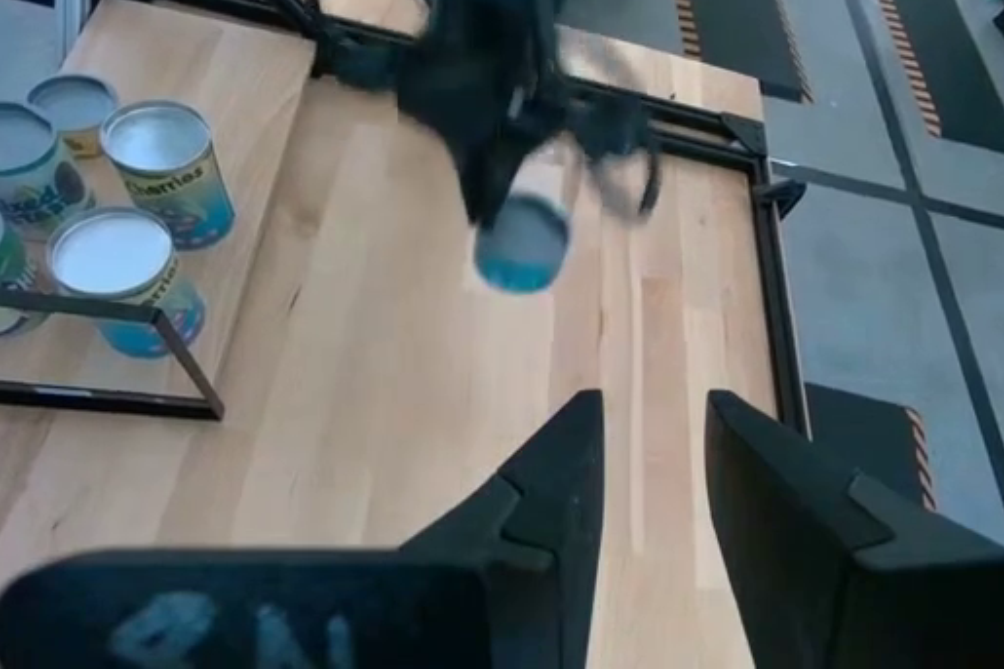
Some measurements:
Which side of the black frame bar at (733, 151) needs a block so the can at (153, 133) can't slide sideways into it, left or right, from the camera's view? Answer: Left.
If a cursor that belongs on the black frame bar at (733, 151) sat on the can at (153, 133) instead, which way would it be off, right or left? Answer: Left.
